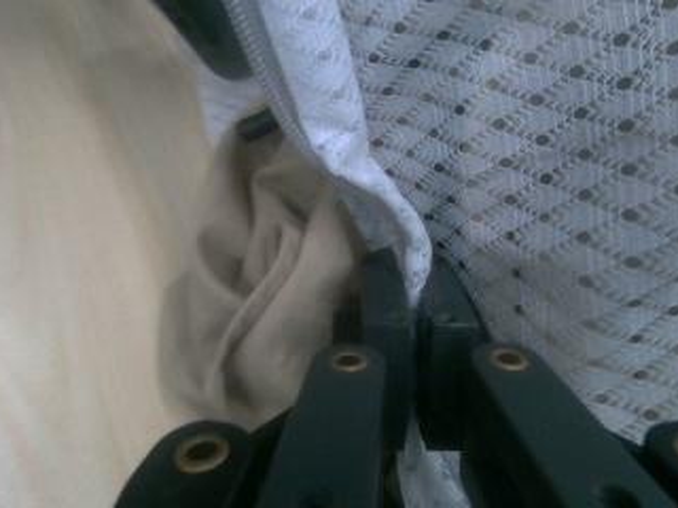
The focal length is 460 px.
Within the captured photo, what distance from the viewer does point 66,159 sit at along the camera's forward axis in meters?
0.16

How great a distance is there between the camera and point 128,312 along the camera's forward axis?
0.484ft

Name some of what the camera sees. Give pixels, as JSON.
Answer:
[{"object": "beige cloth", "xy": [259, 295]}]

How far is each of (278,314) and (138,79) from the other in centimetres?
11.9

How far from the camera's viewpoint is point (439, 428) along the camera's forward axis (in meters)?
0.08

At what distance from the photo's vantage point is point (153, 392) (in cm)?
14.1

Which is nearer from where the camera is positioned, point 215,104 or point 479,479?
point 479,479

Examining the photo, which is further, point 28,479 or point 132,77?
point 132,77

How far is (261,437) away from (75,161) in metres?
0.14

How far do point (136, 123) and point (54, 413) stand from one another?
0.10 m

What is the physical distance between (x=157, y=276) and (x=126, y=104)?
0.07 meters

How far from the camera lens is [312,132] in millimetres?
87

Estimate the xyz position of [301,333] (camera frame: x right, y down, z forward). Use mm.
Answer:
(-9, 19, 108)

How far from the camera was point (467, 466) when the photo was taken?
0.07 meters

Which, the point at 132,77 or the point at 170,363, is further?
the point at 132,77

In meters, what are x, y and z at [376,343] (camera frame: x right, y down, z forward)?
(0.006, 0.015, 0.077)

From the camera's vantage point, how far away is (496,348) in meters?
0.07

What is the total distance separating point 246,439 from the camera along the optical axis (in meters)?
0.06
